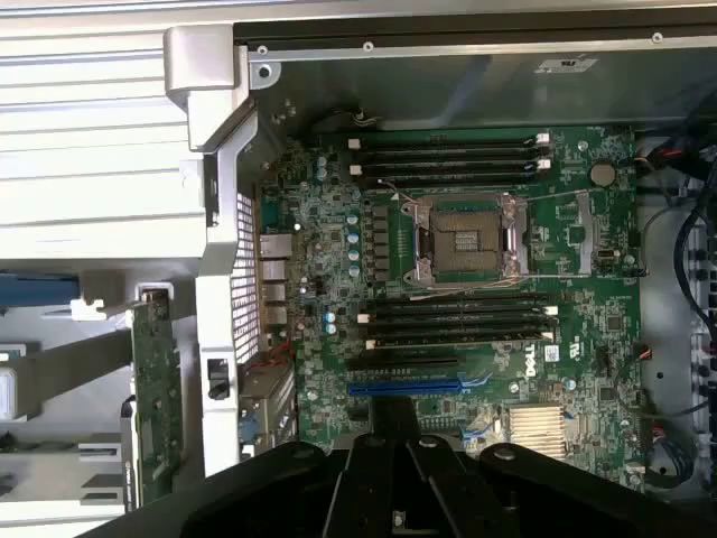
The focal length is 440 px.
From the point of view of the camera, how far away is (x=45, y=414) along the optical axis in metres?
0.373

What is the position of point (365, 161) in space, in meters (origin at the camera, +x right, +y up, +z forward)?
(0.006, 0.088, 0.347)

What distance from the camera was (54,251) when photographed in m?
0.379

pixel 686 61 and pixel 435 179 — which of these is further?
pixel 435 179

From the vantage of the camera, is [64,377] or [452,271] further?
[452,271]

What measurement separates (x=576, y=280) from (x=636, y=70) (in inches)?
6.38

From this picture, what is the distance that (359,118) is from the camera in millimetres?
329

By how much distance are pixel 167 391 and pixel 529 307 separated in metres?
0.290

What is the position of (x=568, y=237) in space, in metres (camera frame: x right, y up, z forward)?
(0.171, 0.030, 0.355)

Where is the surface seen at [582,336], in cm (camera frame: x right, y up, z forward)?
(18.3, -5.1, 35.7)

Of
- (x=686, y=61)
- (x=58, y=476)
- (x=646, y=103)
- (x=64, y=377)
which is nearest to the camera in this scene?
(x=686, y=61)

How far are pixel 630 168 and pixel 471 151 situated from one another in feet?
0.429

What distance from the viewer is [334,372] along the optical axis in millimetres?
359

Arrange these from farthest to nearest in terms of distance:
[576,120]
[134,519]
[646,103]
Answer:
[576,120]
[646,103]
[134,519]

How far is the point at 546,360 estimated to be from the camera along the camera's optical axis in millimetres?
358

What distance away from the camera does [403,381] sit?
35.8 cm

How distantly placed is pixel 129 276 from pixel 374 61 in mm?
280

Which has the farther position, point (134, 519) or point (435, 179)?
point (435, 179)

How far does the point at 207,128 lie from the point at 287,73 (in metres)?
0.048

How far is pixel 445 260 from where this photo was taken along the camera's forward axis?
0.354m

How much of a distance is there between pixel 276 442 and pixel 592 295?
0.270 meters

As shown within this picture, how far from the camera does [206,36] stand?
8.08 inches

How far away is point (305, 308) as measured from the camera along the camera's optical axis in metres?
0.353
